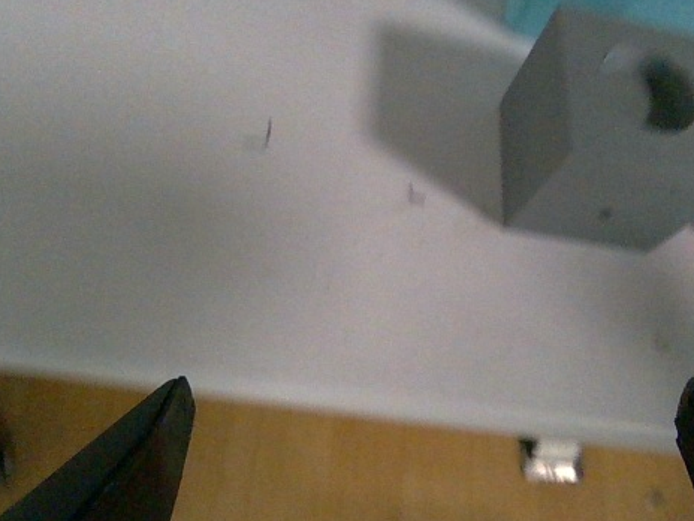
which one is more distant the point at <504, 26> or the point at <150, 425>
point at <504, 26>
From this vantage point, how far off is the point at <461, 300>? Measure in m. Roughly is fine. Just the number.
0.31
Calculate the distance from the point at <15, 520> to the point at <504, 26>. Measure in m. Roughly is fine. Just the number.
0.39
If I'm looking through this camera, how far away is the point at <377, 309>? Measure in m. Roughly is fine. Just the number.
0.30
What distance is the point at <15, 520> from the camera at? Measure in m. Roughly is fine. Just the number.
0.07
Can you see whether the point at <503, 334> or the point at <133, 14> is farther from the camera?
point at <133, 14>
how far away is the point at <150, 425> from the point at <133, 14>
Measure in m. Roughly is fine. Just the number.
0.33
